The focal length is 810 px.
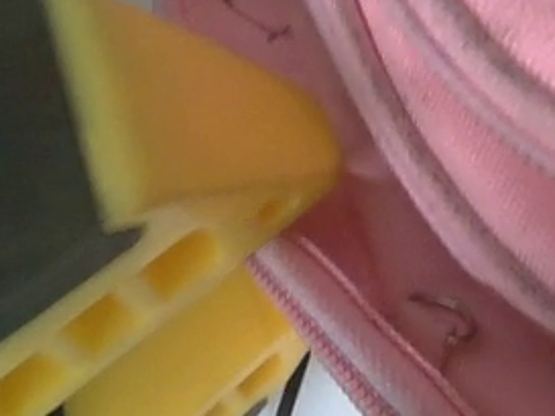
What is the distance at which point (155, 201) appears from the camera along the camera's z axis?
3.51 inches

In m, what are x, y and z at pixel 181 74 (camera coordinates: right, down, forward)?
(-0.011, -0.016, 0.102)

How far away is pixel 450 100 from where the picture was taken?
10.2 cm

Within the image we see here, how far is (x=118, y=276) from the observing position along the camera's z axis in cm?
9.3

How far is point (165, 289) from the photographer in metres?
0.105

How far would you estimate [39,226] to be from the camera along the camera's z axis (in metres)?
0.086

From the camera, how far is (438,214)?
10.6 centimetres

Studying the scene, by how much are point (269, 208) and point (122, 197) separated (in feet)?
0.083

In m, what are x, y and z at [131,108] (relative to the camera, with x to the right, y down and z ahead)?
(-0.016, -0.011, 0.094)

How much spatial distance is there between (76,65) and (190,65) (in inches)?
0.60

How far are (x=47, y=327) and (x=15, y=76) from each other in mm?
27

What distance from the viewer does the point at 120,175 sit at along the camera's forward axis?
0.292 feet

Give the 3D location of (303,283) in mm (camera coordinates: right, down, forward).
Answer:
(4, 11, 117)

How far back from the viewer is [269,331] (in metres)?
0.139

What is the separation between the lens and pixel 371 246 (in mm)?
117

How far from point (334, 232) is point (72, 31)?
4.6 cm
